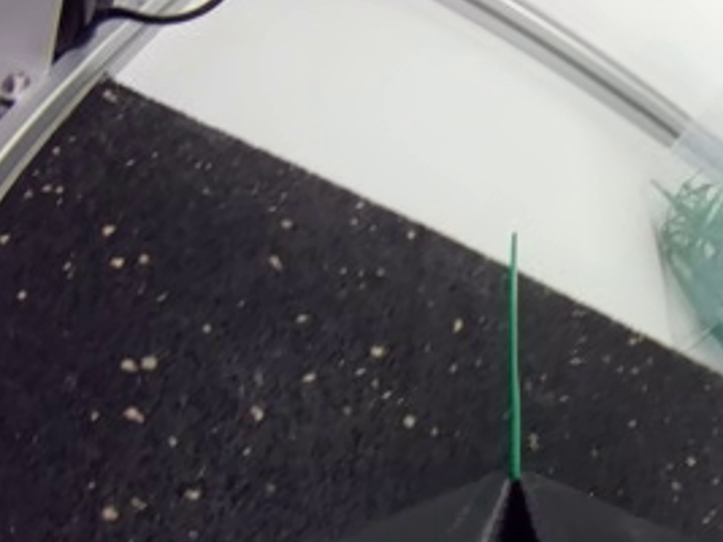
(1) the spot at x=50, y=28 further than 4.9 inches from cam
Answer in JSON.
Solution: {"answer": true}
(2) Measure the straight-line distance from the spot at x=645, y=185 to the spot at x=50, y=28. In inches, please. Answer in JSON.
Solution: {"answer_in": 20.8}
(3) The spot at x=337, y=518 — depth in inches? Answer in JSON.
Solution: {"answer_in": 8.9}
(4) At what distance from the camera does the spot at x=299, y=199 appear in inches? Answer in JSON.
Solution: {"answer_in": 12.7}
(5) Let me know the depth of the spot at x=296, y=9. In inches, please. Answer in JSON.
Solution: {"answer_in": 18.2}
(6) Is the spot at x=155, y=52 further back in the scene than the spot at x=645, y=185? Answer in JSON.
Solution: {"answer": false}
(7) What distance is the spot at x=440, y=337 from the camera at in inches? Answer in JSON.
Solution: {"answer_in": 12.1}
